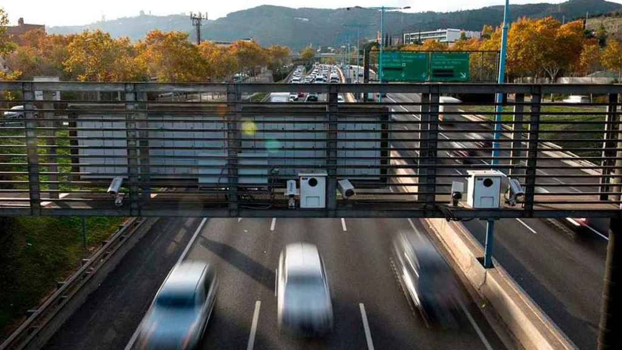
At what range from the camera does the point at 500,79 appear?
2053 centimetres

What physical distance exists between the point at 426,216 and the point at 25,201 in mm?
8503

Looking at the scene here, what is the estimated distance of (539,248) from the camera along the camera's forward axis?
76.1 ft

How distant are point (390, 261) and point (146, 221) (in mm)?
11515

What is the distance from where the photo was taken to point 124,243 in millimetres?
22219

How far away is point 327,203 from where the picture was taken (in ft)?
38.1

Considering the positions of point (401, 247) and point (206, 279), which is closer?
point (206, 279)

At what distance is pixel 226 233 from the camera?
25328 millimetres

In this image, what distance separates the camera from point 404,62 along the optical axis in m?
46.3

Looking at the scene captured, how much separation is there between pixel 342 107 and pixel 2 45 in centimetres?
1967

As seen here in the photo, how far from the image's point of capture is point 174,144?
13023 mm

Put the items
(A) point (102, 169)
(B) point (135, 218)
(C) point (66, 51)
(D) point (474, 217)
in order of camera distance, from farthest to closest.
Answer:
(C) point (66, 51)
(B) point (135, 218)
(A) point (102, 169)
(D) point (474, 217)

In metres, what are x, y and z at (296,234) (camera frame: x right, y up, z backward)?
(-0.66, -2.73, -25.45)

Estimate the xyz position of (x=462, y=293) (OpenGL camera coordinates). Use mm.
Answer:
(5124, -3995, -18656)

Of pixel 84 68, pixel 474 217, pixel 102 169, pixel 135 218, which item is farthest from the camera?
pixel 84 68

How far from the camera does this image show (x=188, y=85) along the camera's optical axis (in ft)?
35.8

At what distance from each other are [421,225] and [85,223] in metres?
15.3

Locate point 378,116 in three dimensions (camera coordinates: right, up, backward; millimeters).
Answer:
(1540, 1331, -12656)

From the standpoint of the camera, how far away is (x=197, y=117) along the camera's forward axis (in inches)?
523

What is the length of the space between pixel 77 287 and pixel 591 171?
103 ft

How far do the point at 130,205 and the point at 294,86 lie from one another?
4216 mm

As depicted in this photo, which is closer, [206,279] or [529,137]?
[529,137]

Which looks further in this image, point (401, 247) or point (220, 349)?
point (401, 247)
